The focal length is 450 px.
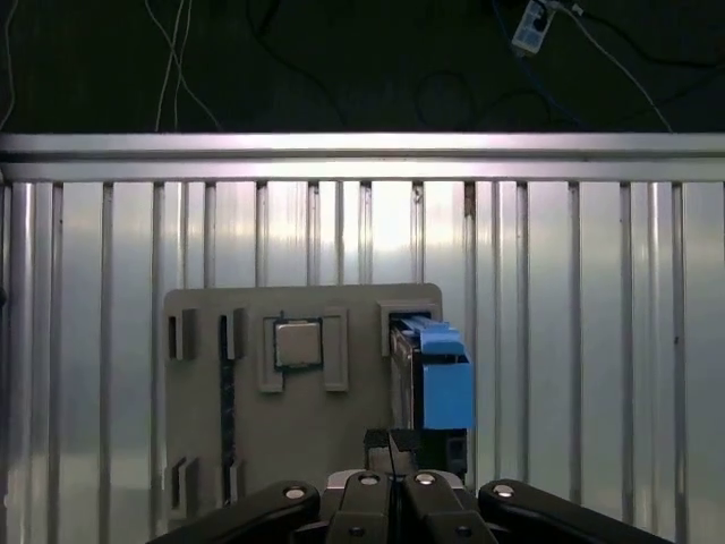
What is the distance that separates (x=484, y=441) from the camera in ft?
1.116

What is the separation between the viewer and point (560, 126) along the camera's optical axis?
46.78 inches

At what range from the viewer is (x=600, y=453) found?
34.0 centimetres

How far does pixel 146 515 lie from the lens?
34.0cm

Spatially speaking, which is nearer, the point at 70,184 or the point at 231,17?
the point at 70,184

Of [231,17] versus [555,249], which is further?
[231,17]

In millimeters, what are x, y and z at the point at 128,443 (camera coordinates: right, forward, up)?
(-177, 342, -128)

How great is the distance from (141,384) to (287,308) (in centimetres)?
12.9

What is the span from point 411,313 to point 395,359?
51mm

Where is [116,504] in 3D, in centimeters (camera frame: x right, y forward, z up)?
(-18.7, 34.1, -17.5)

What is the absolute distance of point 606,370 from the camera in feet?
1.120

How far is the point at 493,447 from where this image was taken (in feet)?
1.116

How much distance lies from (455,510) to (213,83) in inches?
50.96

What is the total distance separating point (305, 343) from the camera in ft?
1.065

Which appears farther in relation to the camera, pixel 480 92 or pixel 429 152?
pixel 480 92

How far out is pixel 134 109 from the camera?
1.191 meters

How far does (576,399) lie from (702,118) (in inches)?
49.61

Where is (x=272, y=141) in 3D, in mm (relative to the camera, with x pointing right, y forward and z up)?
(-67, 344, 104)

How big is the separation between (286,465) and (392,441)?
198 millimetres

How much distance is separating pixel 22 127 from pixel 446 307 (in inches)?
53.90

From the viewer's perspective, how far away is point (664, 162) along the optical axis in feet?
1.123
